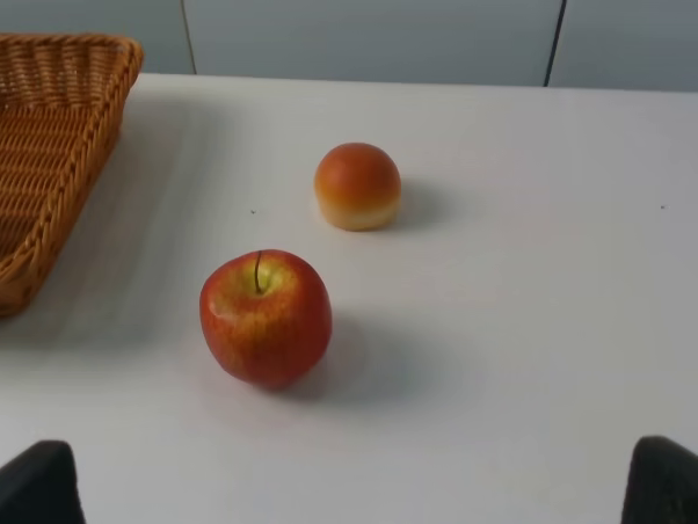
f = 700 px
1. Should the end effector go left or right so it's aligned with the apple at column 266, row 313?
left
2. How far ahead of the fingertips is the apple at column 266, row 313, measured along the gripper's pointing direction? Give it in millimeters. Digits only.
256
